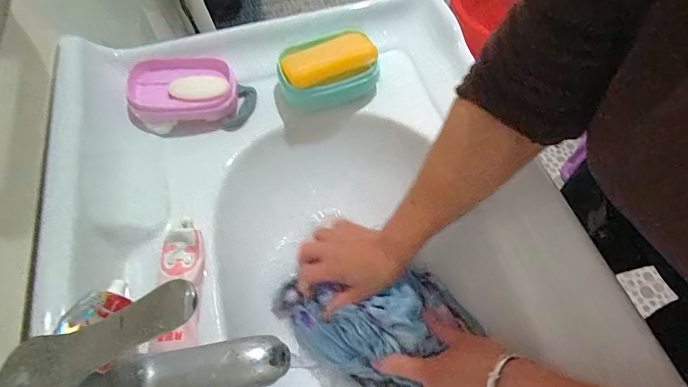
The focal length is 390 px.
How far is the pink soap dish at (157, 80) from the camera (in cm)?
46.2
